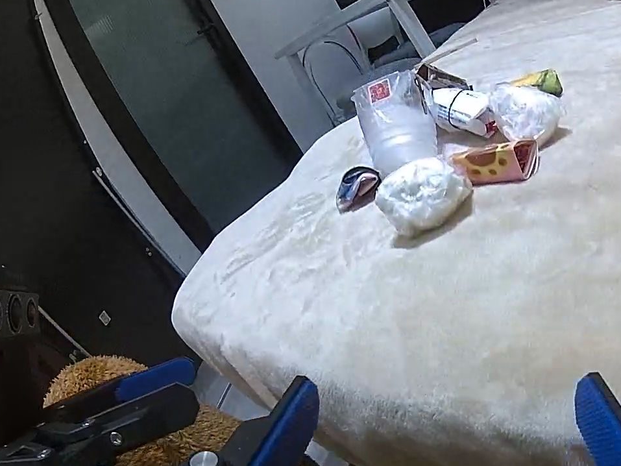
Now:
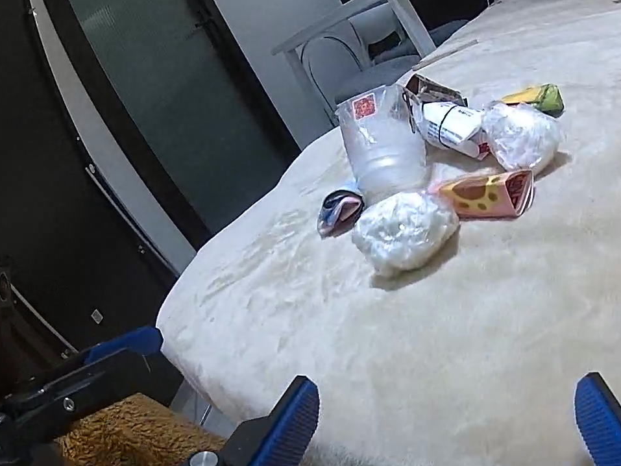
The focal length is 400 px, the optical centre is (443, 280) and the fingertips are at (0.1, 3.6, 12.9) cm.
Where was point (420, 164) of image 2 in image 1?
[432, 143]
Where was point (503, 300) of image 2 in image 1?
[516, 248]
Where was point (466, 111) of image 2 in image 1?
[473, 94]
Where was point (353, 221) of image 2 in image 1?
[371, 195]
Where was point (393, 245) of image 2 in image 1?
[413, 204]
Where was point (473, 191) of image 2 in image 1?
[484, 157]
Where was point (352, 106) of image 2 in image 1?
[368, 91]
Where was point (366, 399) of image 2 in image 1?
[393, 343]
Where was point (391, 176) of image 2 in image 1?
[405, 154]
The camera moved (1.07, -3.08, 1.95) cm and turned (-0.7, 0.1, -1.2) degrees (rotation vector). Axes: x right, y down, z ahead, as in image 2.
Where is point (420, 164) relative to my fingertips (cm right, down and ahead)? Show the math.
In image 1: (432, 143)
Lens distortion: too large to triangulate
Estimated depth ≈ 31.3 cm
Right of the camera ≈ -1.8 cm
Down from the camera ≈ -9.3 cm
Offset = (right, down, depth) − fingertips = (-1.8, -9.3, 31.3) − (0.1, 3.6, 12.9) = (-1.9, -12.9, 18.4) cm
If I closed now, would that point be between the fingertips? no
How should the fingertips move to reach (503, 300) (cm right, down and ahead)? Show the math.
In image 1: (516, 248)
Lens distortion: small
Without the rotation = (516, 248) rotated by (0.7, -0.1, 1.2) degrees = (516, 245)
Shift in y = 245 − 300 = -55 px
Pixels from centre = 245 − 280 = -35 px
Depth = (focal length × move down − pixels from centre × move ahead) ÷ shift = (400 × (-3.08) − (-35) × 1.95) ÷ (-55) = (-1232 − (-68.25)) ÷ (-55) = -1163.75 ÷ (-55) = 21.2 cm
Right of the camera = (x − centre x) × depth ÷ focal length = (503 − 443) × 21.2 ÷ 400 = 3.2 cm
Down from the camera = (y − centre y) × depth ÷ focal length = (300 − 280) × 21.2 ÷ 400 = 1.1 cm
Offset = (right, down, depth) − fingertips = (3.2, 1.1, 21.2) − (0.1, 3.6, 12.9) = (3.1, -2.5, 8.3) cm
If I closed now, would that point be between the fingertips? no
